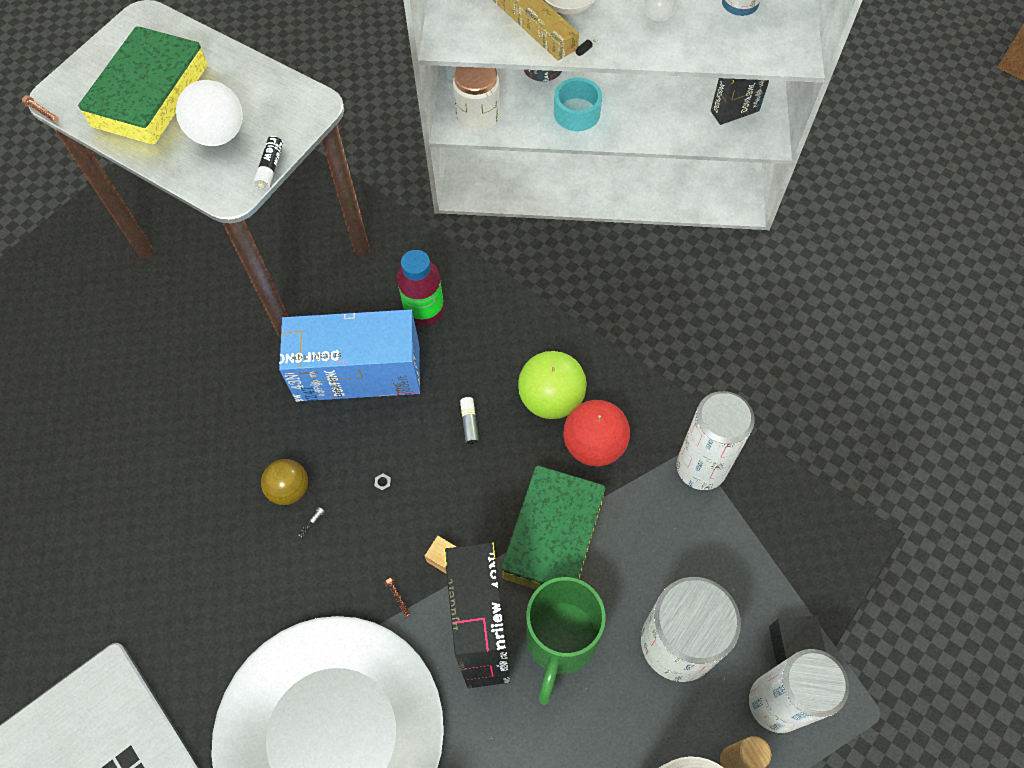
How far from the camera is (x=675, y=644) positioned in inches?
30.59

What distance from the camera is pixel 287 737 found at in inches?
33.38

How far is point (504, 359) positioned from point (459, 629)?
378mm

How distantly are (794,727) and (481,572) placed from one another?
315 millimetres

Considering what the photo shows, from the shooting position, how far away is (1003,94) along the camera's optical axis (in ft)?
6.886

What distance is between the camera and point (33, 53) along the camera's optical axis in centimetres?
219.4

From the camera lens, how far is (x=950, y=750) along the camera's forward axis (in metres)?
1.488

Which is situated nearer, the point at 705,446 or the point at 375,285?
the point at 705,446

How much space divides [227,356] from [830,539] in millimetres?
675

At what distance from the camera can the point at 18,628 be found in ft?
2.950

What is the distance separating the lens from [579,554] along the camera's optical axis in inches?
34.90

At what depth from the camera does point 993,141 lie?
2.039 meters

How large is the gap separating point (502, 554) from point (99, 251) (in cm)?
60.7

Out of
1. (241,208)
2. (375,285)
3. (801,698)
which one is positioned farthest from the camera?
(375,285)

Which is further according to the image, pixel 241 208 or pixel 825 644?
pixel 825 644

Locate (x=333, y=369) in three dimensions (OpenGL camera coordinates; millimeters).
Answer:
(-183, 15, -941)

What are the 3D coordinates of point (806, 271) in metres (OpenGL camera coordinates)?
(0.607, 0.232, -1.895)

